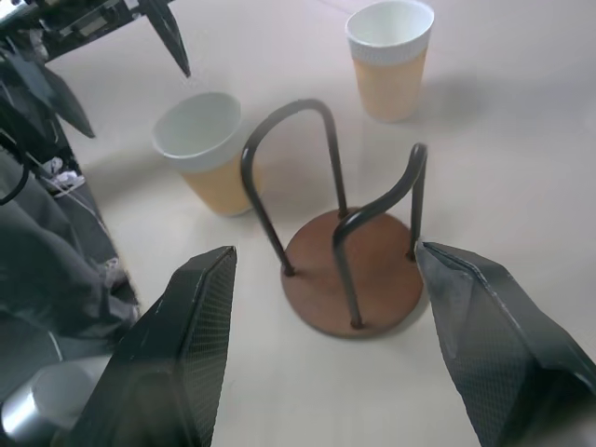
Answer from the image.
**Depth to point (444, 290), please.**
85 mm

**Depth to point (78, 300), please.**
909 mm

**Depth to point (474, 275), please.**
73 mm

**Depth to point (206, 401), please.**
70 mm

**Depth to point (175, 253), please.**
332 mm

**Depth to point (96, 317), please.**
970 mm

